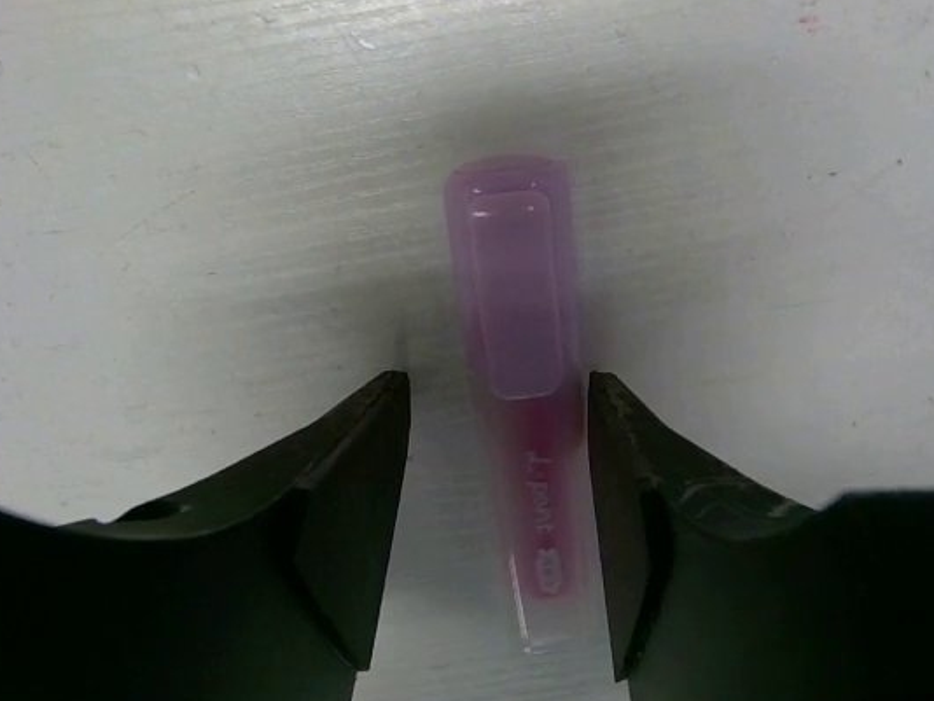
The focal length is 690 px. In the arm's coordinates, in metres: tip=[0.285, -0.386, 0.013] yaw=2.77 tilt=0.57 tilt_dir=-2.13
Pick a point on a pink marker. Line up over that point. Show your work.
Pink marker: pixel (508, 205)
Where the gripper would land: (495, 386)
Error right in the image ≈ 0.002 m
Error up in the image ≈ 0.042 m
Image right, in the arm's axes = (cos(yaw), sin(yaw)) = (cos(2.77), sin(2.77)) = (-0.932, 0.363)
Image up, in the arm's axes = (-sin(yaw), cos(yaw)) = (-0.363, -0.932)
Move = error right × image right + error up × image up = 0.002 × (-0.932, 0.363) + 0.042 × (-0.363, -0.932) = (-0.017, -0.038) m
Goal = tip + move = (0.285, -0.386) + (-0.017, -0.038) = (0.268, -0.424) m
Length of the move = √((-0.017)² + (-0.038)²) = 0.042 m
Lined up before the move (within 0.02 m)? 0.042 ≥ 0.02, so no
